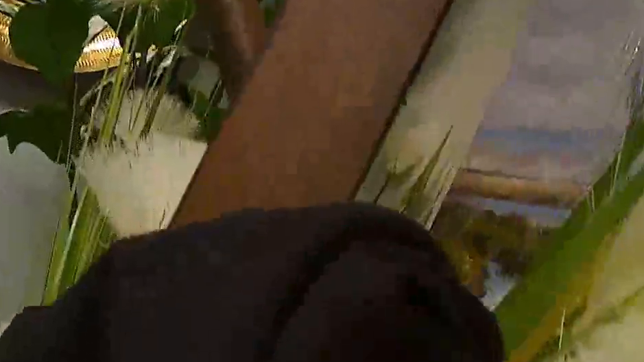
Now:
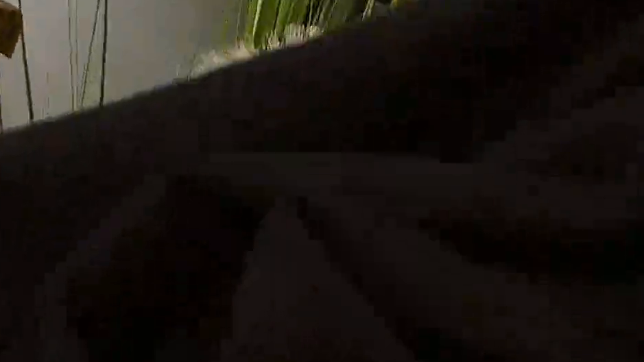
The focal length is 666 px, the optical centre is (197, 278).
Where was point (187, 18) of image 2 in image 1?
[20, 229]
